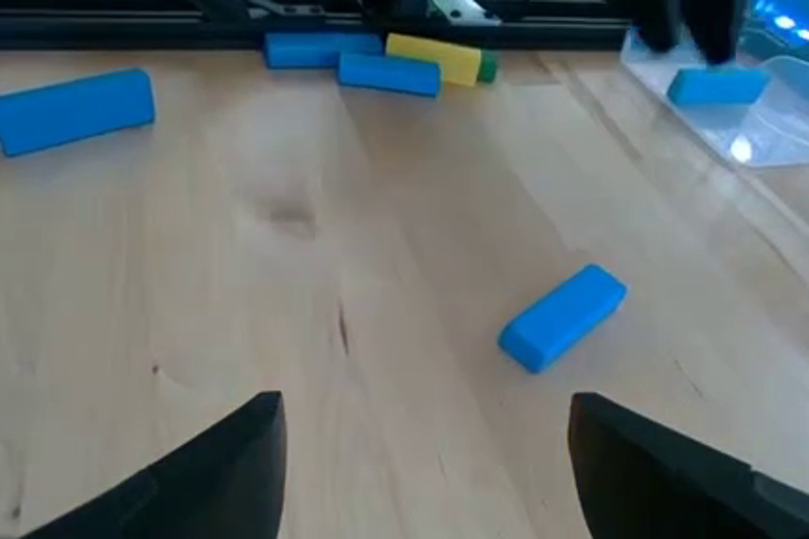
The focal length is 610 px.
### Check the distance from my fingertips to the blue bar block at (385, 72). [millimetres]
approx. 394 mm

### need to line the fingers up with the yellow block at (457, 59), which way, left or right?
right

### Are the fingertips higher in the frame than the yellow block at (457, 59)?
no

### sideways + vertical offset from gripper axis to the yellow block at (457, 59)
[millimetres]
53 mm right, 78 mm up

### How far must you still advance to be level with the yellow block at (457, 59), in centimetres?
approx. 41.1 cm

